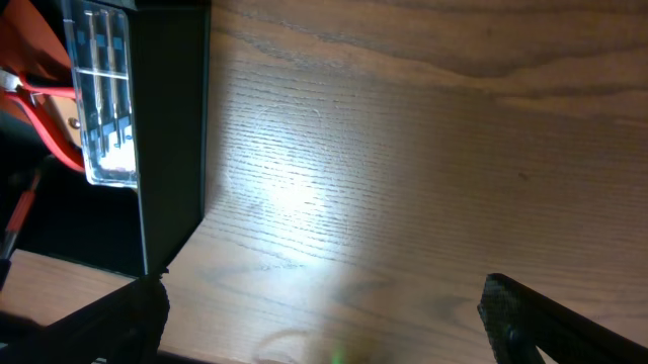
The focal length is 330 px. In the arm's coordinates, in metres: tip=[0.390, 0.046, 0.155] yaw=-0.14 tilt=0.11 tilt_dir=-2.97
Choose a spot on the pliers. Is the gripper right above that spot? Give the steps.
Pliers: pixel (23, 85)
Spot straight below the gripper: (346, 127)
Offset right in the image ≈ -0.221 m
Offset up in the image ≈ 0.032 m
Image right, in the arm's axes = (cos(yaw), sin(yaw)) = (cos(-0.14), sin(-0.14)) = (0.990, -0.140)
Image up, in the arm's axes = (-sin(yaw), cos(yaw)) = (0.140, 0.990)
Move = offset right · image right + offset up · image up = -0.221 · (0.990, -0.140) + 0.032 · (0.140, 0.990) = (-0.214, 0.063) m
Goal = tip + move = (0.390, 0.046) + (-0.214, 0.063) = (0.176, 0.109) m
Distance to move = √((-0.214)² + 0.063²) = 0.223 m
Lined up (within 0.02 m)? 0.223 ≥ 0.02, so no
